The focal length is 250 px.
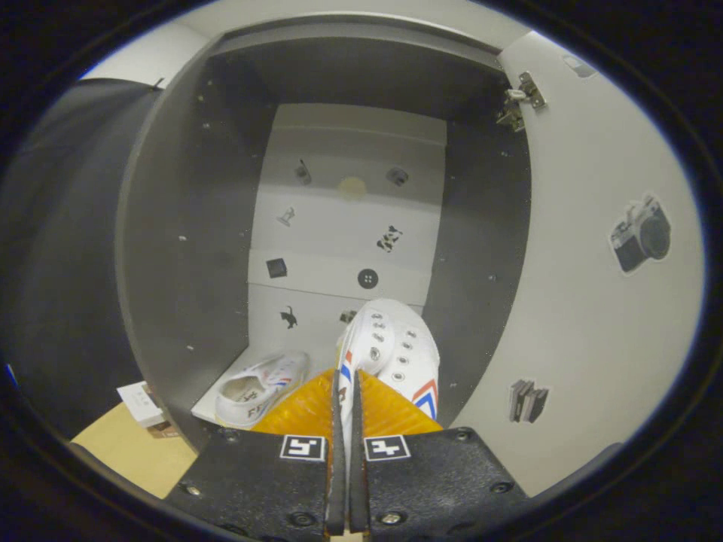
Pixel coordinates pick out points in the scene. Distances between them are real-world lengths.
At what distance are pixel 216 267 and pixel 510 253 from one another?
1.221 feet

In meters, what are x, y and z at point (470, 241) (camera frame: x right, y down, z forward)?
(0.144, -0.046, 0.303)

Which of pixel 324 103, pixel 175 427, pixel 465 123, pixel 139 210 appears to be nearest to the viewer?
pixel 139 210

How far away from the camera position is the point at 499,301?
21.5 centimetres

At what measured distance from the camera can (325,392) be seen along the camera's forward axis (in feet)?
0.366

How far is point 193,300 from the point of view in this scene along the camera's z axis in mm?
261

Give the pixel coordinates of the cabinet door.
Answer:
[590,285]

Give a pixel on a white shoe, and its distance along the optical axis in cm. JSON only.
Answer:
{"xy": [396, 354], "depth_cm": 16.2}

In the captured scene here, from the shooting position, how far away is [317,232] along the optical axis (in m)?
0.441

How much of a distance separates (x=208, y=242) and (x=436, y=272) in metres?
0.367

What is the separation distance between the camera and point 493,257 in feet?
0.781

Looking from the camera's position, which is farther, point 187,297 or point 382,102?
point 382,102

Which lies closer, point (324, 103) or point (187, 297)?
point (187, 297)

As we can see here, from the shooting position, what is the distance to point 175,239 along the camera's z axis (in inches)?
8.34

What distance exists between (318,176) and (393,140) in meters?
0.169

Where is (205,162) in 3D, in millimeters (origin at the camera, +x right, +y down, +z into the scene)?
(-188, -158, 234)

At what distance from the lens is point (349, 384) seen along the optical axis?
126 mm

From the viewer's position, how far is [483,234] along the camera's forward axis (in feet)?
0.878

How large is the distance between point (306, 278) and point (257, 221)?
0.514ft

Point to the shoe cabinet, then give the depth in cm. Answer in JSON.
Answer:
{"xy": [184, 226], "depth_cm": 22.6}
